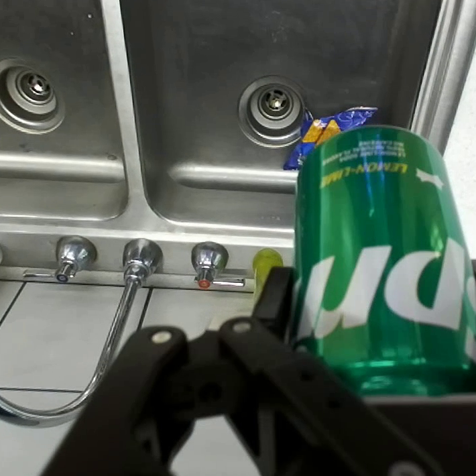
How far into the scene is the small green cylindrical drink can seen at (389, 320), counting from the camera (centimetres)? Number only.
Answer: 12.3
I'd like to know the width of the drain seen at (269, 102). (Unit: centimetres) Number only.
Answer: 10.5
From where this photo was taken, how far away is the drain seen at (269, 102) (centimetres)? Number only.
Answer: 79.3
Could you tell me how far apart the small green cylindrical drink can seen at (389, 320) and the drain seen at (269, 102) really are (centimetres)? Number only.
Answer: 71.3
